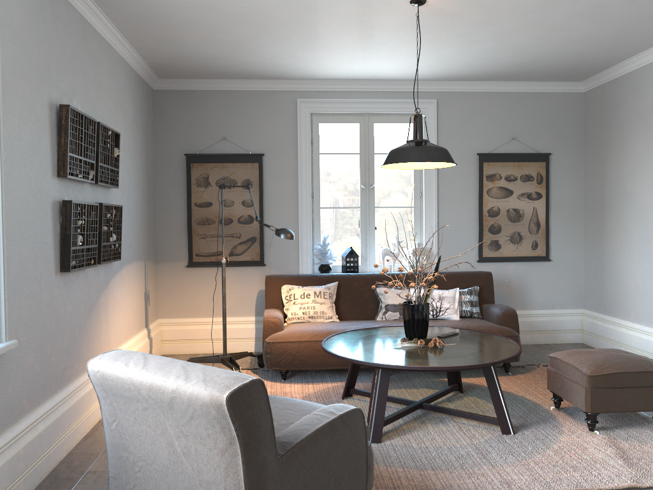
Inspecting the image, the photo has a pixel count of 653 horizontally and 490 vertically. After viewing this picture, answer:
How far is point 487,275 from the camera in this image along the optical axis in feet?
17.5

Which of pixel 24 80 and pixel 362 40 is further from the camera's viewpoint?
pixel 362 40

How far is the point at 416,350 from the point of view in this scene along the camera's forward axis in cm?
355

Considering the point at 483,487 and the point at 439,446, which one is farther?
the point at 439,446

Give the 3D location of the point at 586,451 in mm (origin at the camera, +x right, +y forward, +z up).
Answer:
(1438, 3130, -1162)

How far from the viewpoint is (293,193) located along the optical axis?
18.9ft

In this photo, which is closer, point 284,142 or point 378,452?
point 378,452

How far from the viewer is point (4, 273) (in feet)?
8.27

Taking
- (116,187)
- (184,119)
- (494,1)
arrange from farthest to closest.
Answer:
(184,119)
(116,187)
(494,1)

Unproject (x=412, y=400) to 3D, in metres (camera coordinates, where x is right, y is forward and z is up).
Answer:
(0.62, 4.07, -1.14)

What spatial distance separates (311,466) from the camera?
2.03 m

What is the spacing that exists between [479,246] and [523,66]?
1820 mm

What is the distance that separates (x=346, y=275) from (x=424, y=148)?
1.99 m

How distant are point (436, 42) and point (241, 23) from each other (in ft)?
5.15

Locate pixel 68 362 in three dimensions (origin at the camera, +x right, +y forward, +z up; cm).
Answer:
(-153, 335, -72)

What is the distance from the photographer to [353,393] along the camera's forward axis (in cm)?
410

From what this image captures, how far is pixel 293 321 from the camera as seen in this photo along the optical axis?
4.93 meters

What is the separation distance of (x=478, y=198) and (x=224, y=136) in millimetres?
2697

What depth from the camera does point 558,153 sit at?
5.97 metres

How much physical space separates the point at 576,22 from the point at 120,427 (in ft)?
13.1

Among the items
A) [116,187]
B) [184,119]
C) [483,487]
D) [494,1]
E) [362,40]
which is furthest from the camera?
[184,119]

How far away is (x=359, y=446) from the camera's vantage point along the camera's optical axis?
2281 millimetres

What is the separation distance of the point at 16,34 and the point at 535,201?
16.1 ft
